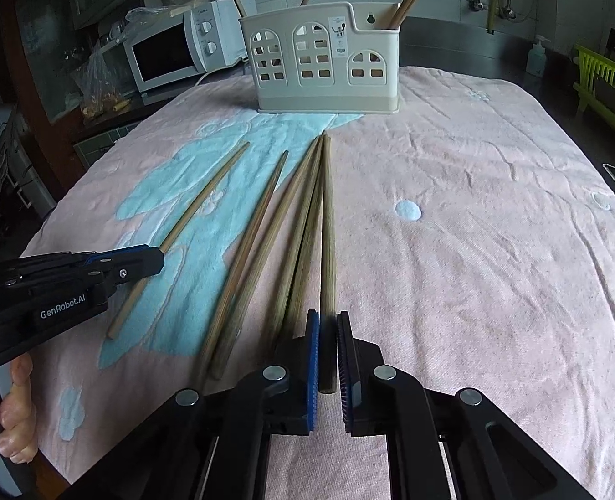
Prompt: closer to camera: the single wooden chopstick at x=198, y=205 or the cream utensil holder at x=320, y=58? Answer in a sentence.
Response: Depth-wise, of the single wooden chopstick at x=198, y=205 and the cream utensil holder at x=320, y=58, the nearer is the single wooden chopstick.

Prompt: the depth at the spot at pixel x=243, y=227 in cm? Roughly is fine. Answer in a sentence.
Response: The spot at pixel x=243, y=227 has a depth from the camera of 21 cm.

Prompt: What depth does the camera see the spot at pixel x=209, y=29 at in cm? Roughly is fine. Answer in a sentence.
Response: In camera coordinates, the spot at pixel x=209, y=29 has a depth of 62 cm.

